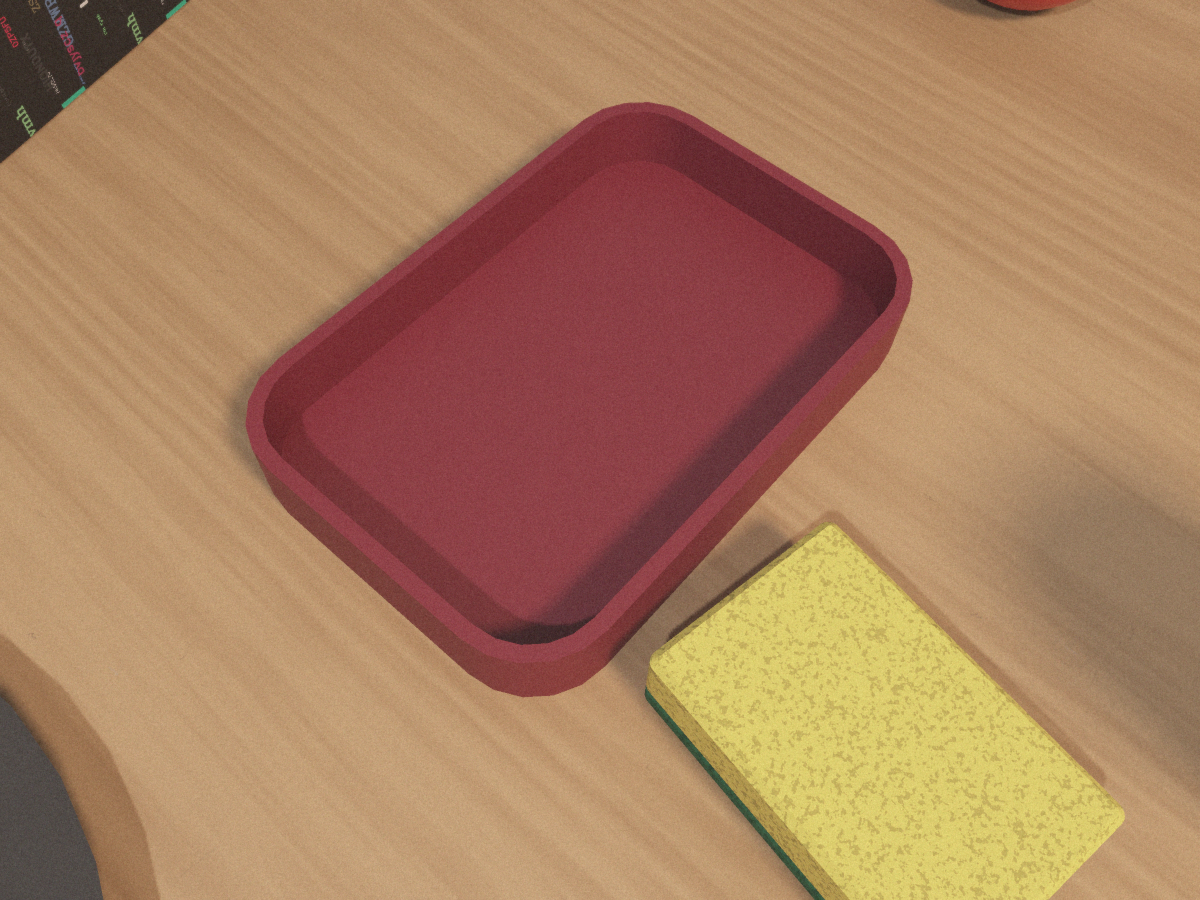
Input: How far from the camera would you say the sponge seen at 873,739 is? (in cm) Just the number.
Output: 24.1
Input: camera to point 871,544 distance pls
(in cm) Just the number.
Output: 29.4
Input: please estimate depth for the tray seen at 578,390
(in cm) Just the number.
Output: 31.4
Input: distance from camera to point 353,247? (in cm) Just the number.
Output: 34.3
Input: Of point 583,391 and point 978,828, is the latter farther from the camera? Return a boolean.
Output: false
